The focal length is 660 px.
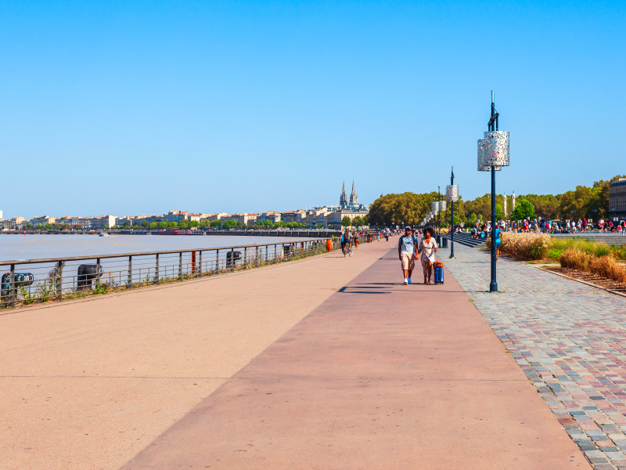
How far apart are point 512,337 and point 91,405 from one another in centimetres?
565

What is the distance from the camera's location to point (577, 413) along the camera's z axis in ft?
17.0

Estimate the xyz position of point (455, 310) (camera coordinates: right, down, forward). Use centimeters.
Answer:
(263, 140, 1208)

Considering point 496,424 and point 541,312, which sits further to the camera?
point 541,312

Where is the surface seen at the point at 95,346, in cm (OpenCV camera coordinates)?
(-281, 145, 874)

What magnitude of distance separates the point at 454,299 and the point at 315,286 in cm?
491

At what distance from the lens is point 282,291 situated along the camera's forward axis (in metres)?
16.8

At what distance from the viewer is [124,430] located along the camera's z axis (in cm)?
500

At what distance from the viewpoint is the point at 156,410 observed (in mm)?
5548

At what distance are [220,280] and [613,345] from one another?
48.7ft

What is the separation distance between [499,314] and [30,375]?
25.0 feet

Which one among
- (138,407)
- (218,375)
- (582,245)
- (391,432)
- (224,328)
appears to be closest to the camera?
(391,432)

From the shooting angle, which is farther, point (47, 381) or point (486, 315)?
point (486, 315)

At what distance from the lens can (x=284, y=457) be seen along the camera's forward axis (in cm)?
432

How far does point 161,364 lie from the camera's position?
747 cm

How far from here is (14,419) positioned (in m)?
5.31

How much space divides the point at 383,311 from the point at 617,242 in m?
41.1

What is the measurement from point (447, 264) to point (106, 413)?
25.0m

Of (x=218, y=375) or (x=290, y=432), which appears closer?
(x=290, y=432)

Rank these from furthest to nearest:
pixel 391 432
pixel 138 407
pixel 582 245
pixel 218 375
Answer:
pixel 582 245, pixel 218 375, pixel 138 407, pixel 391 432

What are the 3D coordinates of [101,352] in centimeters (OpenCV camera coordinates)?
(-261, 145, 832)

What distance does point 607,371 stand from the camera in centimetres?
669

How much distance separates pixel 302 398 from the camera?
5.82m
